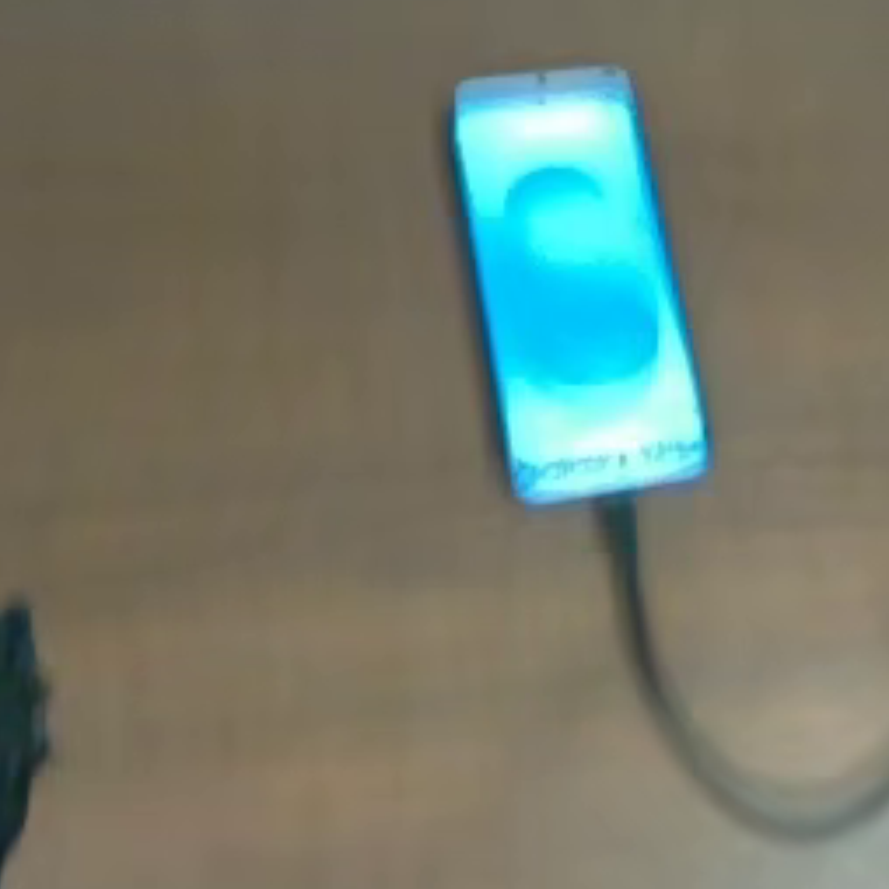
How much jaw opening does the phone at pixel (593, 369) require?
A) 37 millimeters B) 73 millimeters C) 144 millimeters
B) 73 millimeters
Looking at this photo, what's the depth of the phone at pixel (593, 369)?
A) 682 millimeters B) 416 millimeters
B) 416 millimeters
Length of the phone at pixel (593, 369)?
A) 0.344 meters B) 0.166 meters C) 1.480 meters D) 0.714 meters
B) 0.166 meters
